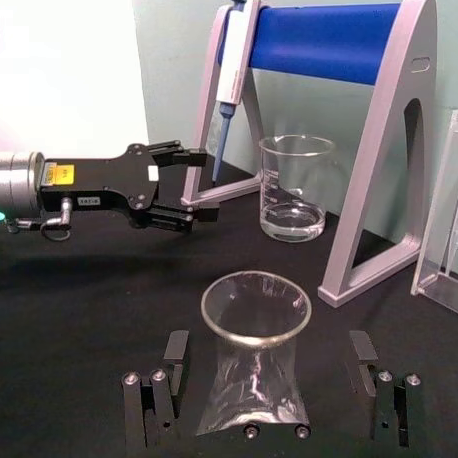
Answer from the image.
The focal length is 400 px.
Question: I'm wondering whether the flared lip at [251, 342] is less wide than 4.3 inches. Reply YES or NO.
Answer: YES.

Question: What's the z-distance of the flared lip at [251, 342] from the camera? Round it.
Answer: The z-distance from the camera to the flared lip at [251, 342] is 6 inches.

